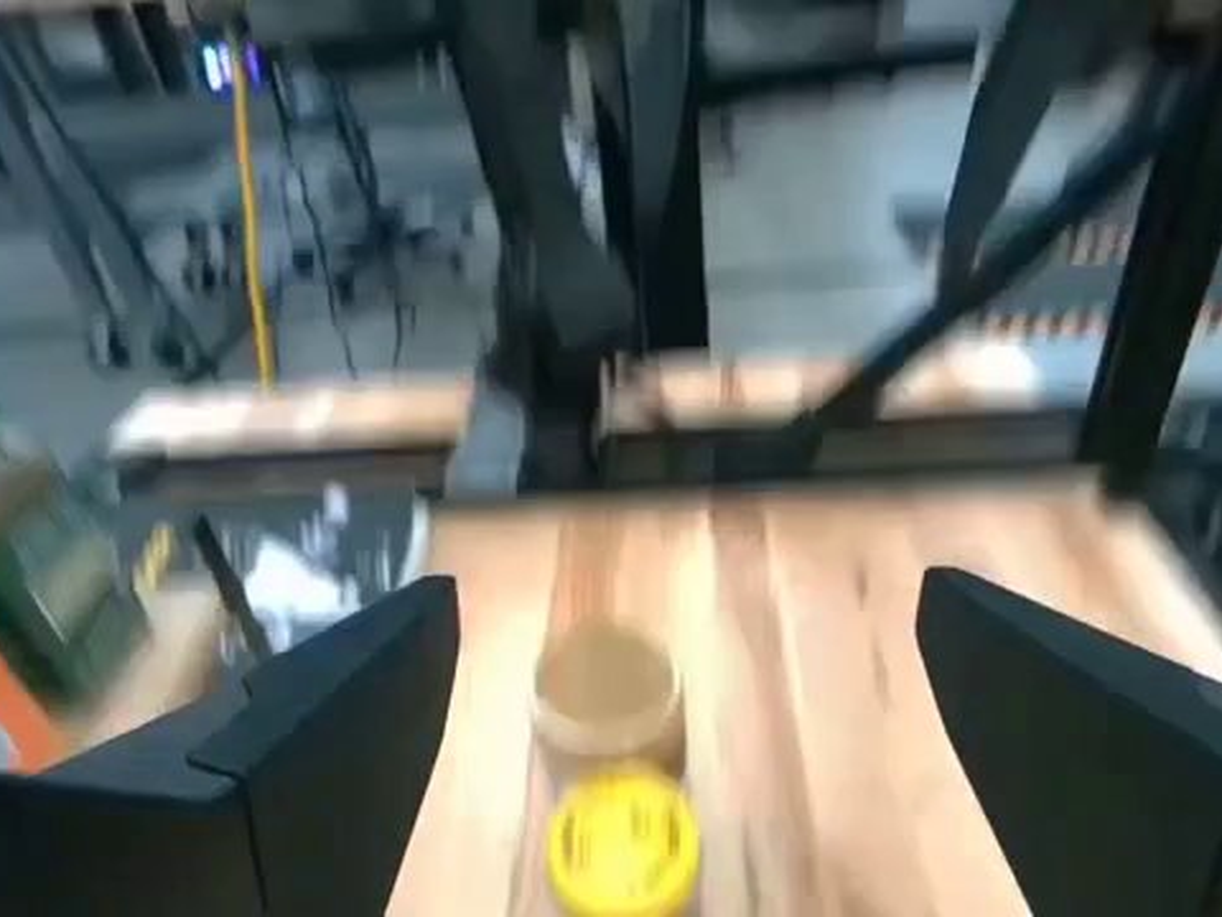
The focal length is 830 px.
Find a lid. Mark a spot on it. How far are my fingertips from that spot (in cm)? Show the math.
Where the fingertips would meet: at (702, 612), depth: about 11.0 cm
Lid: at (622, 844), depth: about 25.3 cm
Ahead = object depth - fingertip depth = 25.3 - 11.0 = 14.3 cm
Right of the fingertips: about -1.1 cm
Down from the fingertips: about 9.7 cm
Distance = sqrt(ahead^2 + right^2 + down^2) = sqrt(14.3^2 + (-1.1)^2 + 9.7^2) = 17.3 cm
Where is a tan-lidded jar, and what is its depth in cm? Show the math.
Position in the image: (609, 714)
Edge pixels: (532, 702), (680, 699)
Span in pixels = sqrt((680 - 532)^2 + (702 - 699)^2) = 148 px
Physical span: about 5.3 cm
Depth = focal length * physical span / span in pixels = 830 * 5.3 / 148 = 29.7 cm
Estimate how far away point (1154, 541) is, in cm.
48.8
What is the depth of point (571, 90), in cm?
44.5
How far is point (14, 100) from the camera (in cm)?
200.4
